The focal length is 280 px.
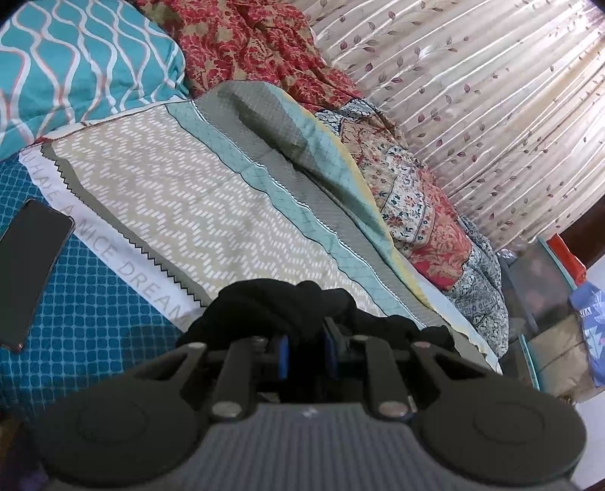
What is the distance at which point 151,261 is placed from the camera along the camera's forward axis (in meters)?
0.286

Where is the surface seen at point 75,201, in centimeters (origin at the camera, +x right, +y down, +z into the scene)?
(-28.4, -7.1, 24.8)

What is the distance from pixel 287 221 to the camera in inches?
21.42

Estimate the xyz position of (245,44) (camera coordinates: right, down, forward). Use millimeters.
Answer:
(-181, -598, 599)

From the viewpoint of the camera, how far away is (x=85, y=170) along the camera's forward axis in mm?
275

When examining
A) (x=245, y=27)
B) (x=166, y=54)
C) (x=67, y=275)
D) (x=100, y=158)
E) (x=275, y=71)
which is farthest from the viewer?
(x=275, y=71)

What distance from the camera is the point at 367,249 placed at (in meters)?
0.712

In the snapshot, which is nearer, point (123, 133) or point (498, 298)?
point (123, 133)

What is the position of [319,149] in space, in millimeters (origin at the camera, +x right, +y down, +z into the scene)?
(23, -289, 697)

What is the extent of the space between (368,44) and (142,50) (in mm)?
1150

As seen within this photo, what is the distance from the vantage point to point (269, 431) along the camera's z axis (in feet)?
0.171

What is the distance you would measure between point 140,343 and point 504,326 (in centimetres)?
126.6

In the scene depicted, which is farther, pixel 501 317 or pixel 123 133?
pixel 501 317

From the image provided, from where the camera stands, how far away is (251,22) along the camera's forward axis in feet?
2.084

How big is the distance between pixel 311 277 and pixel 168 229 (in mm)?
248

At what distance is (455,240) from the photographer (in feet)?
2.852

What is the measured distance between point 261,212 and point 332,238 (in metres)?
0.195

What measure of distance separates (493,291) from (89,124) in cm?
137.0

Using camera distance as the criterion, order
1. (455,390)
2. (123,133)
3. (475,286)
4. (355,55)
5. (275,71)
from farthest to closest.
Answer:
(355,55) → (475,286) → (275,71) → (123,133) → (455,390)

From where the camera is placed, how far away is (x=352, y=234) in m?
0.695

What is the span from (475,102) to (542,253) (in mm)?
980

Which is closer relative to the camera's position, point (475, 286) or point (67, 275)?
point (67, 275)

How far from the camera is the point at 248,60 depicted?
0.625 meters
